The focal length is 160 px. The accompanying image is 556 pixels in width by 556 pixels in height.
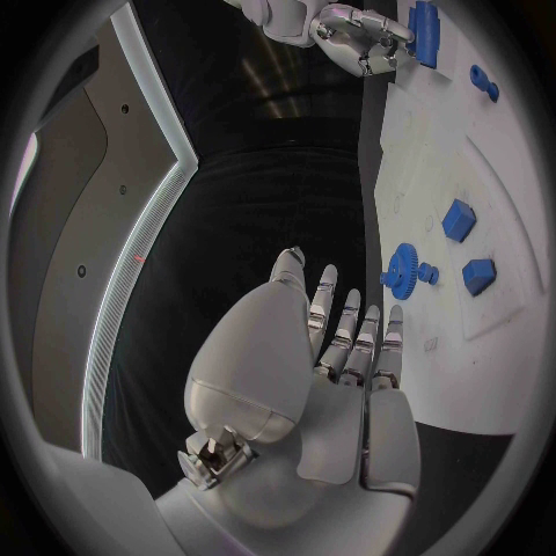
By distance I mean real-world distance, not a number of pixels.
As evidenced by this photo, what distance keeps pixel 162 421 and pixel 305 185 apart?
4.383ft

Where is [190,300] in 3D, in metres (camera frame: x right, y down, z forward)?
(-0.495, 0.103, 0.778)

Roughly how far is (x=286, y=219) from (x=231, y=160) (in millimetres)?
958

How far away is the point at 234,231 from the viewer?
2.904 ft

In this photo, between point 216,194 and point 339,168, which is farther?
point 216,194

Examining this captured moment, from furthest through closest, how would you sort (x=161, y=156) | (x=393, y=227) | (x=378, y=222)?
(x=161, y=156), (x=378, y=222), (x=393, y=227)

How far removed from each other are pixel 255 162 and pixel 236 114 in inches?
15.82

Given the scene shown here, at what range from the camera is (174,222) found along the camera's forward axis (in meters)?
1.147

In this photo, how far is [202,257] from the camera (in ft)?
2.882

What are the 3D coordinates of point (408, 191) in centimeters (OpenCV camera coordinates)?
(17.8, -9.5, 15.8)

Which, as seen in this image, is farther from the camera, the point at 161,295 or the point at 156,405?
the point at 161,295

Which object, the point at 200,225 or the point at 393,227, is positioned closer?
the point at 393,227

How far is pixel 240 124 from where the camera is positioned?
3.537 ft

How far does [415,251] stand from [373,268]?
0.176 m

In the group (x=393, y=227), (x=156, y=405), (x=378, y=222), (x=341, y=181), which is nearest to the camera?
(x=393, y=227)

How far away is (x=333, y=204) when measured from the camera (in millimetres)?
776

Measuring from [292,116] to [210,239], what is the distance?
947 millimetres

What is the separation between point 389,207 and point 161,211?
1679 millimetres

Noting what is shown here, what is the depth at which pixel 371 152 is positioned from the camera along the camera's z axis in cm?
35.0

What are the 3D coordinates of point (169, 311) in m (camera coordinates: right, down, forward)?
(-0.663, 0.162, 0.793)

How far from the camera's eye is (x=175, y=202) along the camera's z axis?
1.287 meters

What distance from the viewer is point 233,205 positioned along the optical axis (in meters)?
0.988

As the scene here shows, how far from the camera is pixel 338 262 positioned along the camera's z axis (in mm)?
646
